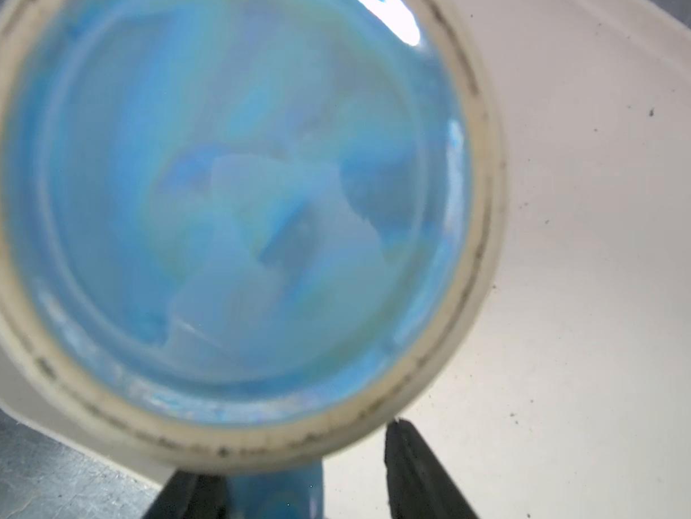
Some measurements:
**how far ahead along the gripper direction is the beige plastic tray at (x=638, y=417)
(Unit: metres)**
0.06 metres.

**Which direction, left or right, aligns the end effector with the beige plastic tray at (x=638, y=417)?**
Right.

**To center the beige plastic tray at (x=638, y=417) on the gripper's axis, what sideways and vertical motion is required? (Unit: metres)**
0.16 metres right, 0.07 metres down.

